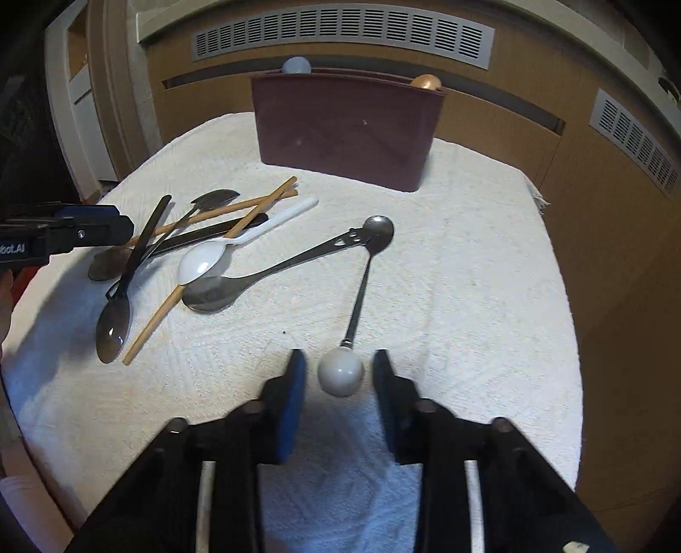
Measure how far the white ball at (x=341, y=373) and the slim spoon at (x=362, y=281) are from each other. (Unit: centimetres)

6.8

Measure how far the point at (x=365, y=467) and the holder at (x=345, y=128) are from each other. (Unit: centimetres)

24.8

Measure how far the point at (x=204, y=132) and the point at (x=143, y=388) are from each other. (Unit: centimetres)

41.5

Measure how far the point at (x=460, y=111) and the point at (x=540, y=294) are from each other. (Unit: centimetres)

32.4

